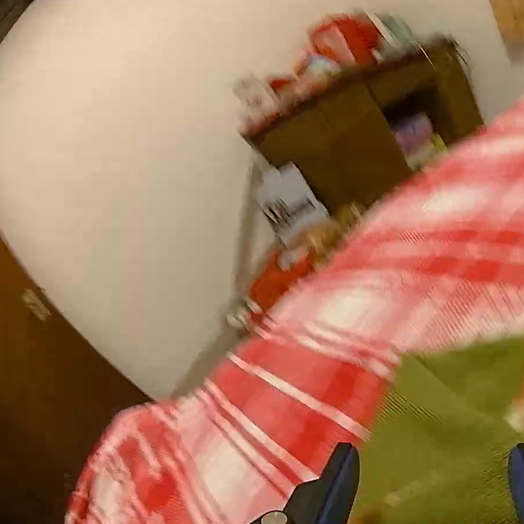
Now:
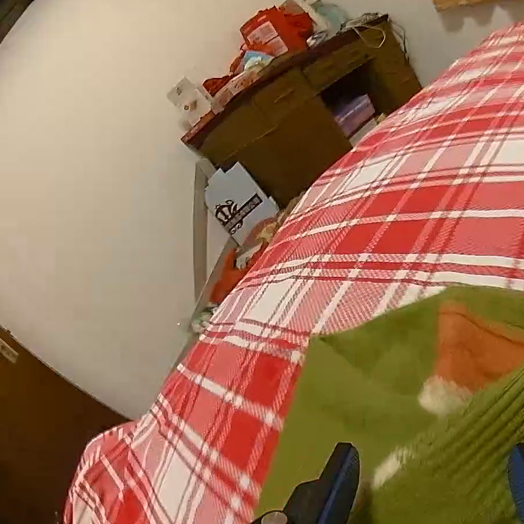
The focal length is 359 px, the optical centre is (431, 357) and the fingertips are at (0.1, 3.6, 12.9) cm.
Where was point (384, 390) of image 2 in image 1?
[473, 408]
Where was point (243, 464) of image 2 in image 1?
[313, 462]
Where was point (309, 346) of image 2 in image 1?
[400, 361]
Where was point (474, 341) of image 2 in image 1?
out of view
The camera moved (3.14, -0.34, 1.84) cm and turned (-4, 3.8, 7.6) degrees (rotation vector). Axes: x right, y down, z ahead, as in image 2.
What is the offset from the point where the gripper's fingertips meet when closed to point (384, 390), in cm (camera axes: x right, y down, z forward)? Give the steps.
Same point in image 1: (473, 408)
Lens distortion: small
Without the rotation = (473, 408) rotated by (4, -3.8, -7.6) degrees = (454, 378)
Disparity in x = 454 - 384 = 70 px
Pixels from centre = 454 - 431 = 23 px
Depth = (focal length * move right - pixels from centre * move ahead) / disparity = (359 * 3.14 - 23 * 1.84) / 70 = (1127.26 - 42.32) / 70 = 1084.94 / 70 = 15.5 cm
Right of the camera = (x - centre x) * depth / focal length = (384 - 431) * 15.5 / 359 = -2.0 cm
Down from the camera = (y - centre y) * depth / focal length = (390 - 357) * 15.5 / 359 = 1.4 cm
From the fingertips = (right, down, depth) - fingertips = (-2.0, 1.4, 15.5) - (0.1, 3.6, 12.9) = (-2.1, -2.2, 2.6) cm
If I closed now, would that point be between the fingertips? no
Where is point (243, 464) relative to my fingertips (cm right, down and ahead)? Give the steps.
Same point in image 1: (313, 462)
Lens distortion: too large to triangulate
Depth: about 17.6 cm
Right of the camera: about -10.6 cm
Down from the camera: about 6.0 cm
From the fingertips = (right, down, depth) - fingertips = (-10.6, 6.0, 17.6) - (0.1, 3.6, 12.9) = (-10.7, 2.4, 4.7) cm
If I closed now, would that point be between the fingertips? no
